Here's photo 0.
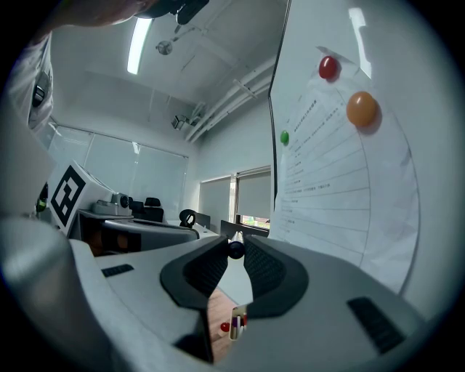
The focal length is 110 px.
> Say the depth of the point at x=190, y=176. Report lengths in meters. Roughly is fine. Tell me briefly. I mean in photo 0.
That's 2.7 meters.
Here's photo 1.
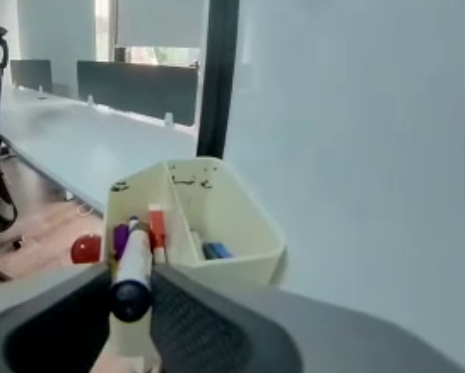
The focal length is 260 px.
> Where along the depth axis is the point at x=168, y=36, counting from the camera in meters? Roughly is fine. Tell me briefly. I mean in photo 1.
Roughly 1.2 meters.
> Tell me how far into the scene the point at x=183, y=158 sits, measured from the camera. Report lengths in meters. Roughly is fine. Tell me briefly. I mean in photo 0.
The point at x=183, y=158 sits about 2.6 meters away.
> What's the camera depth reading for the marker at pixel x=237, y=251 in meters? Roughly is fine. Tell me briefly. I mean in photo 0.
I'd say 0.1 meters.
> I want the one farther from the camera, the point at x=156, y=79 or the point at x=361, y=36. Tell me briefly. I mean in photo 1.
The point at x=156, y=79, I'd say.
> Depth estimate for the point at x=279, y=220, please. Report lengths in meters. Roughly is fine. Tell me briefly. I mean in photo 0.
Its depth is about 0.2 meters.
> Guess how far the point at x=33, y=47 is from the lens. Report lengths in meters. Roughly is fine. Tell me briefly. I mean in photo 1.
Roughly 1.5 meters from the viewpoint.
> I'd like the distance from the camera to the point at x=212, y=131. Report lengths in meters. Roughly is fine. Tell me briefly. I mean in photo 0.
2.5 meters, roughly.
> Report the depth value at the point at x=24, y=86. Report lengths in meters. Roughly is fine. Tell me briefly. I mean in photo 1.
It's 1.5 meters away.
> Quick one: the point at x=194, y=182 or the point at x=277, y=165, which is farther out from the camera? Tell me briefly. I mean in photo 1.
The point at x=194, y=182, by depth.
